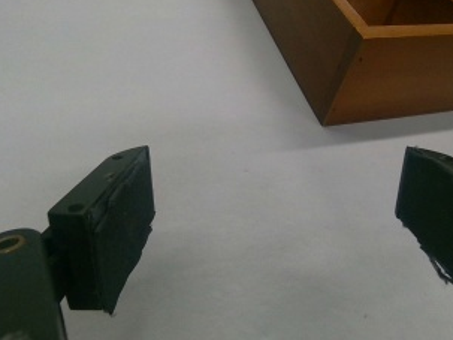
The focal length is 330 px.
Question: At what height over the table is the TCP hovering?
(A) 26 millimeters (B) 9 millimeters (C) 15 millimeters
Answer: (A) 26 millimeters

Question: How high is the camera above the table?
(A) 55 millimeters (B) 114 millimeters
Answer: (B) 114 millimeters

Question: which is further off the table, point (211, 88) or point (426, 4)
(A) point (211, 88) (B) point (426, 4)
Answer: (B) point (426, 4)

